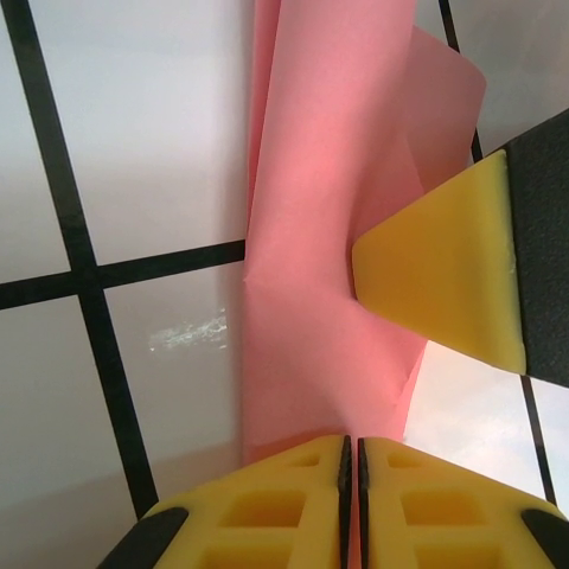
Measured only along the gripper's pointing direction, how far away from the fingertips is the pink paper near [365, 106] in cm? -> ~4.4 cm
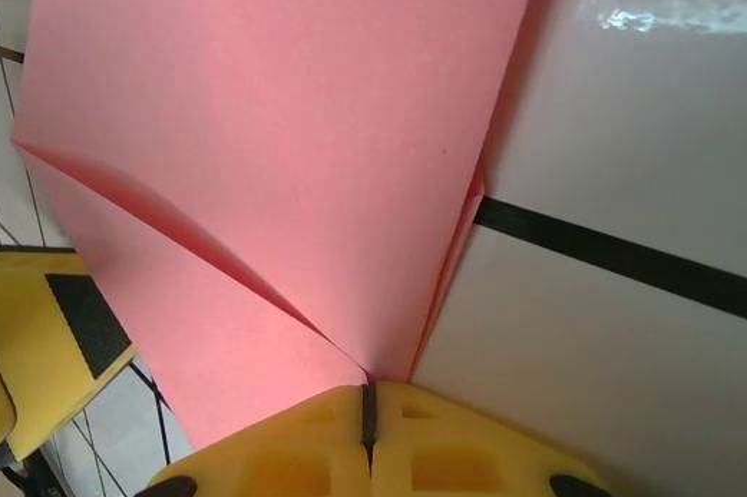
Measured only along the gripper's pointing direction, how far away from the fingertips is the paper near [270, 45] in cm? -> ~2.0 cm
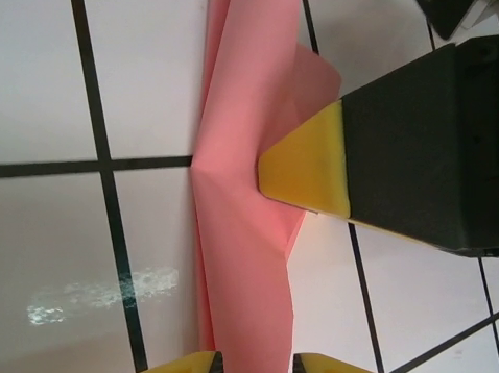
Measured only along the gripper's pointing direction, how far away from the fingertips is the pink paper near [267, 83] in cm? -> ~9.0 cm
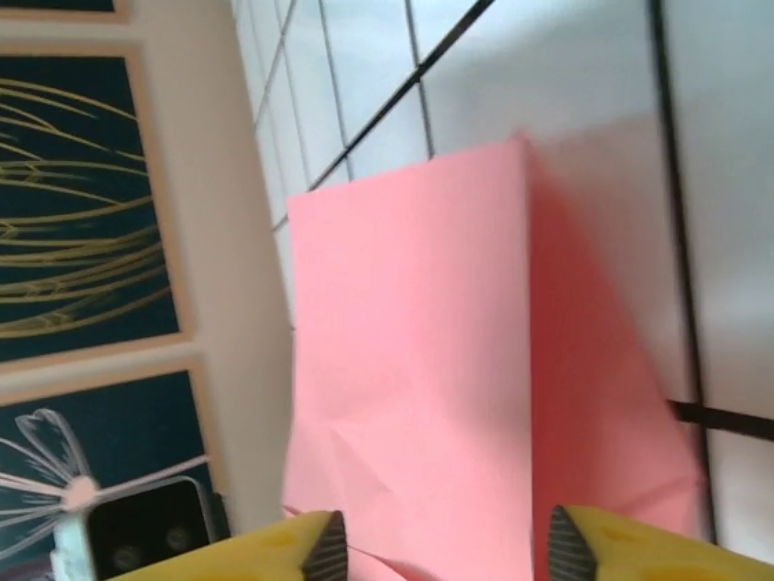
Measured only along the gripper's pointing direction, how far away from the fingertips is the pink paper near [404, 455] in cm? -> ~4.0 cm
